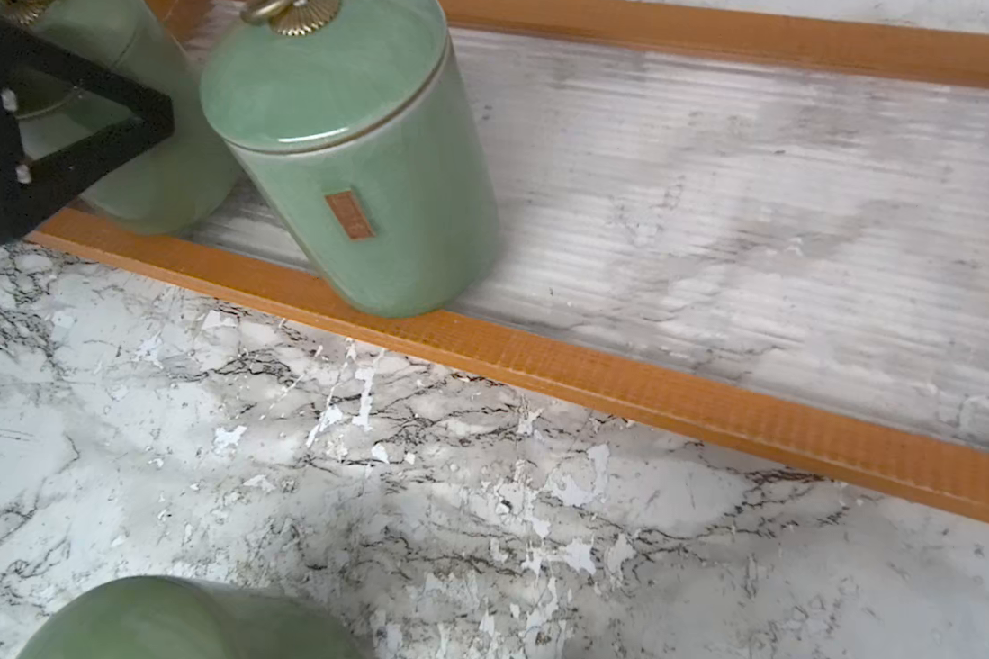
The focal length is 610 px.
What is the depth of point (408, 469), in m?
0.246
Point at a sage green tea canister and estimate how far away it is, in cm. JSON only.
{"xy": [153, 652], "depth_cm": 15.0}
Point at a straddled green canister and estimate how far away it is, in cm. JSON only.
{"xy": [333, 82], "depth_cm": 17.1}
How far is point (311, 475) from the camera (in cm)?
25.2
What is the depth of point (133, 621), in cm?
15.4
